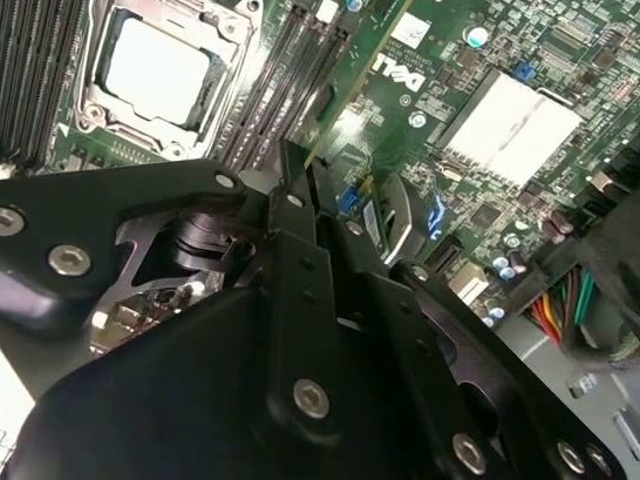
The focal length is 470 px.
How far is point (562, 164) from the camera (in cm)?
22.5
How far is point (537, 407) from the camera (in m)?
0.088
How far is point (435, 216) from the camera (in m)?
0.231
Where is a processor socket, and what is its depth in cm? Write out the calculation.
Position in the image: (167, 52)
Edges: (89, 23), (238, 83)
Size in pixels = √((238 − 89)² + (83 − 23)²) = 161 px
True size ≈ 7.5 cm
Distance = focal length × true size / size in pixels = 470 × 7.5 / 161 = 21.9 cm
